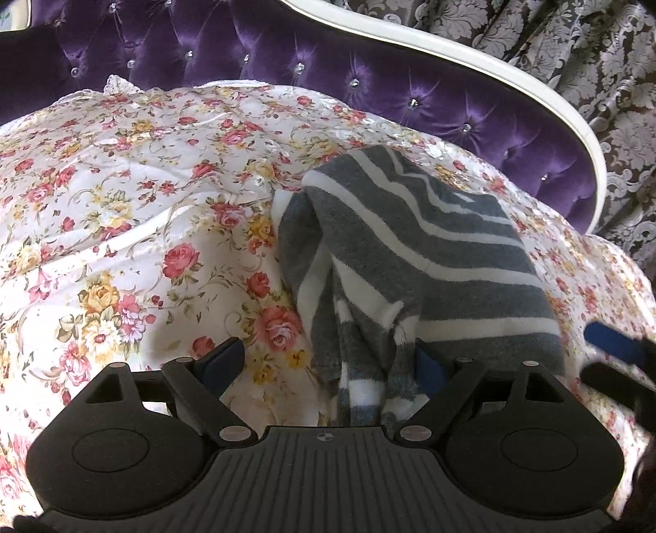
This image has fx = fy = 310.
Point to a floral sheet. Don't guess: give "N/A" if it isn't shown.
[123, 205]
